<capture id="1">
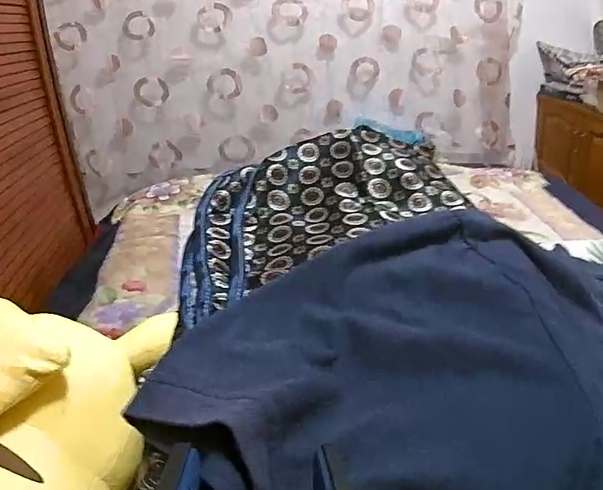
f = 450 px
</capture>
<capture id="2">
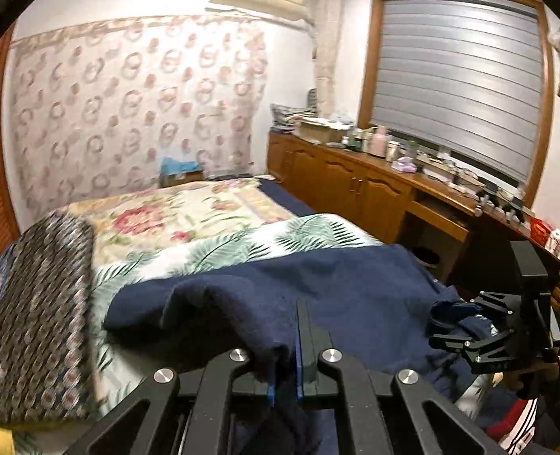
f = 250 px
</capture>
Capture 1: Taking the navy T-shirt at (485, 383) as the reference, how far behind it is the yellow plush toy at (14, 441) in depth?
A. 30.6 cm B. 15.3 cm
B. 15.3 cm

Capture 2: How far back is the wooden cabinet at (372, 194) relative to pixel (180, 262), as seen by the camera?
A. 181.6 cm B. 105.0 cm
B. 105.0 cm

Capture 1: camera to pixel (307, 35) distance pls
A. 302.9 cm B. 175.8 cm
B. 175.8 cm

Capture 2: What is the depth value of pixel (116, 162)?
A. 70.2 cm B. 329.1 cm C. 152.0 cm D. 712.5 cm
C. 152.0 cm

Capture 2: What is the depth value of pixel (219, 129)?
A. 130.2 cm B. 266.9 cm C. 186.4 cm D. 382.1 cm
C. 186.4 cm

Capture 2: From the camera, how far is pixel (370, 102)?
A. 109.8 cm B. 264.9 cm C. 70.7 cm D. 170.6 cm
D. 170.6 cm

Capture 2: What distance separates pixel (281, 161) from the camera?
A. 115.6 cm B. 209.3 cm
B. 209.3 cm

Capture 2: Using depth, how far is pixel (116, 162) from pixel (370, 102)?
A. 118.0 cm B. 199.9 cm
B. 199.9 cm

